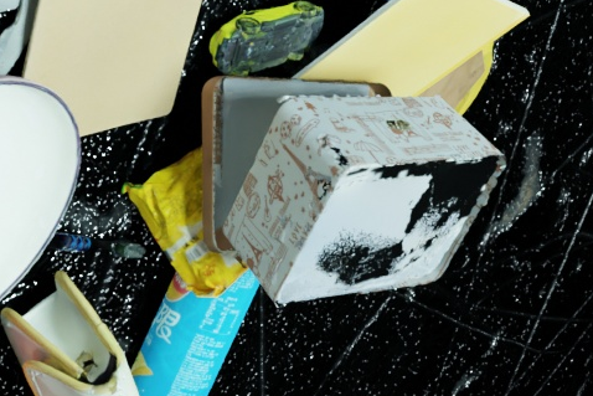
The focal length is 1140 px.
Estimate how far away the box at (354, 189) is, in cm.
85.8
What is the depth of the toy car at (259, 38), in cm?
88.5
